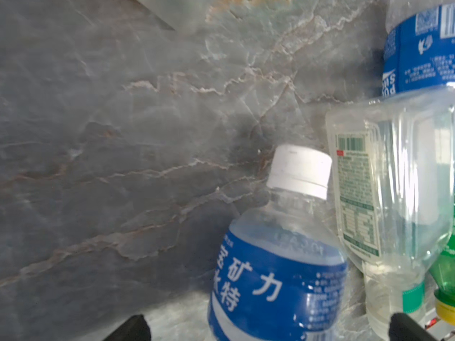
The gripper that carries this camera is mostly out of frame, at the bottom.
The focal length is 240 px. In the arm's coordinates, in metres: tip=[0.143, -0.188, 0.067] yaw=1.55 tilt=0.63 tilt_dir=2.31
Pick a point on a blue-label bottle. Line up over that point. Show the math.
Blue-label bottle: pixel (276, 296)
Spot straight below the gripper: (259, 330)
Offset right in the picture ~ 0.007 m
Offset up in the picture ~ 0.011 m
Picture right, in the arm's axes = (cos(yaw), sin(yaw)) = (cos(1.55), sin(1.55)) = (0.021, 1.000)
Picture up, in the arm's axes = (-sin(yaw), cos(yaw)) = (-1.000, 0.021)
Move = offset right * picture right + offset up * picture up = 0.007 * (0.021, 1.000) + 0.011 * (-1.000, 0.021) = (-0.011, 0.007) m
New position = tip + move = (0.143, -0.188) + (-0.011, 0.007) = (0.132, -0.181) m
Distance to move = sqrt((-0.011)**2 + 0.007**2) = 0.013 m
Lined up already (within 0.02 m)? 0.013 < 0.02, so yes
